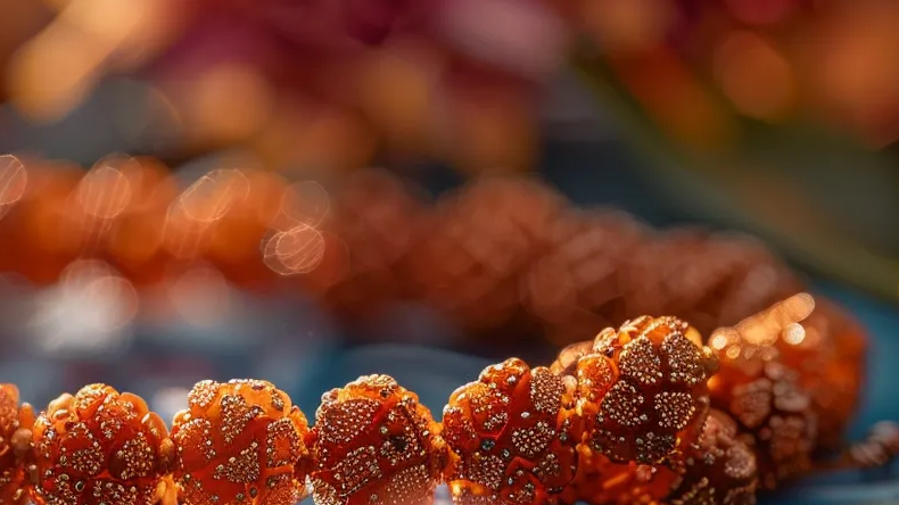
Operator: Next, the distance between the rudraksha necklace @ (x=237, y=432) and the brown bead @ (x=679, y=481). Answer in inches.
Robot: 1.0 in.
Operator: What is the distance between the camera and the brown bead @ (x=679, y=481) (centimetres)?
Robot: 10.1 cm.
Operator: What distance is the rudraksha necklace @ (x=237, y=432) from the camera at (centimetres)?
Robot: 9.8 cm.
